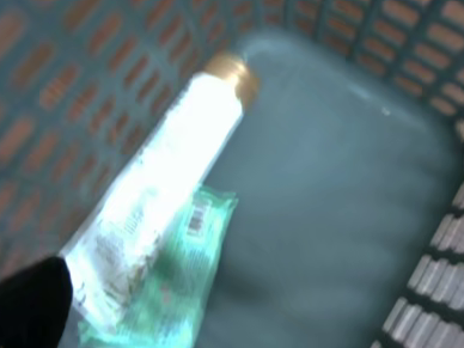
(1) Compared with the jaws, is the pale green wipe packet on the left or the right?
Solution: Left
(2) Along the gripper's pointing direction, would the pale green wipe packet lie beyond a 300 millimetres advance? (yes/no)
Solution: No
